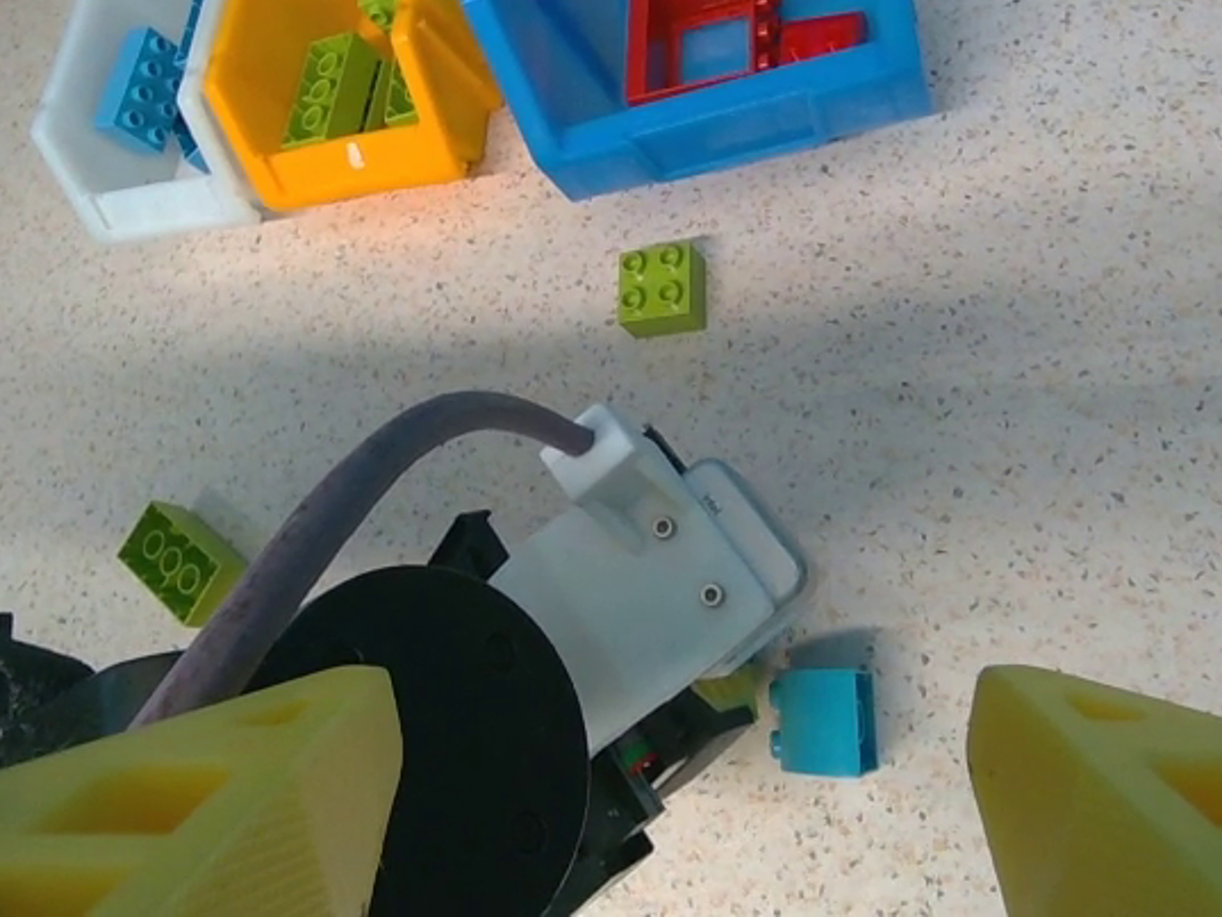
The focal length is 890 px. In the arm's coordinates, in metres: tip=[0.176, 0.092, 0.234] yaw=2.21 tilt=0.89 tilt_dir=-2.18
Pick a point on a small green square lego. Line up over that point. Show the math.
Small green square lego: pixel (661, 278)
Where the gripper would land: (936, 715)
Error right in the image ≈ -0.087 m
Error up in the image ≈ 0.166 m
Image right, in the arm's axes = (cos(yaw), sin(yaw)) = (cos(2.21), sin(2.21)) = (-0.597, 0.803)
Image up, in the arm's axes = (-sin(yaw), cos(yaw)) = (-0.803, -0.597)
Move = error right · image right + error up · image up = -0.087 · (-0.597, 0.803) + 0.166 · (-0.803, -0.597) = (-0.081, -0.169) m
New position = tip + move = (0.176, 0.092) + (-0.081, -0.169) = (0.095, -0.077) m
Distance to move = √((-0.081)² + (-0.169)²) = 0.187 m
Lined up already (within 0.02 m)? 0.187 ≥ 0.02, so no
